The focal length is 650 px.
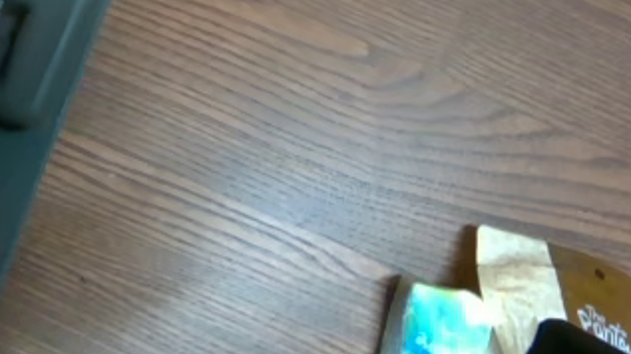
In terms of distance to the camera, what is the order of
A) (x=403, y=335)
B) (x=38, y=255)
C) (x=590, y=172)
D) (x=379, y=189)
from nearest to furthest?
(x=38, y=255)
(x=403, y=335)
(x=379, y=189)
(x=590, y=172)

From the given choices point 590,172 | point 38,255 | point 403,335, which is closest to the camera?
point 38,255

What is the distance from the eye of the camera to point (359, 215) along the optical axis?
0.40m

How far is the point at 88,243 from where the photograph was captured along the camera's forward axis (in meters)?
0.36

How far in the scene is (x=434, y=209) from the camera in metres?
0.41

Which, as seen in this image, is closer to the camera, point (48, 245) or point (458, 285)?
point (48, 245)

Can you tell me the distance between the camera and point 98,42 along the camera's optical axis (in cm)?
36.5

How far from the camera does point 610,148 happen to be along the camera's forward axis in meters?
0.45

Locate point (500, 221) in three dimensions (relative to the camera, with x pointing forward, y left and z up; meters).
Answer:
(0.427, -0.112, -0.027)

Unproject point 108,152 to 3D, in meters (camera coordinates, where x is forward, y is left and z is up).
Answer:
(0.364, 0.120, 0.014)

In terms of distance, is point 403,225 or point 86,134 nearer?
point 86,134

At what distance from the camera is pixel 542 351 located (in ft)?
0.33

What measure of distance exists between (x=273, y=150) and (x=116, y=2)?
130mm

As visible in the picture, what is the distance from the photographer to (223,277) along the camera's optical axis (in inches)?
14.90

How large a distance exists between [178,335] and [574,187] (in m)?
0.27

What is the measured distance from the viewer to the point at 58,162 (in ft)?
1.17

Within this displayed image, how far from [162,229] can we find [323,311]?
0.11 metres

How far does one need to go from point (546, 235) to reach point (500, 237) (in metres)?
0.04

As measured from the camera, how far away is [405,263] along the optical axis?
1.340 ft

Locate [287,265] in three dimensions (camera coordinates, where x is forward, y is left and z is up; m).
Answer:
(0.389, 0.018, -0.052)

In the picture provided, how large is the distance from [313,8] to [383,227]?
0.463 ft

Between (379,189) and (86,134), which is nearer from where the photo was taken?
(86,134)

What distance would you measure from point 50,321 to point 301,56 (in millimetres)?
214
